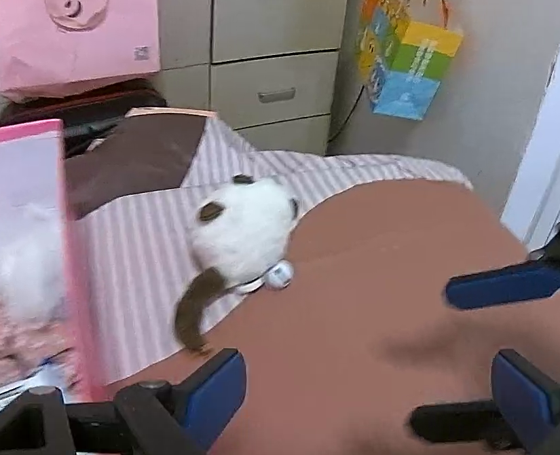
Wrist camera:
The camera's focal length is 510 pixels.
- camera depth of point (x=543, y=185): 79.0 cm
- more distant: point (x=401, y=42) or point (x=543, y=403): point (x=401, y=42)
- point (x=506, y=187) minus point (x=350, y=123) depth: -54.3 cm
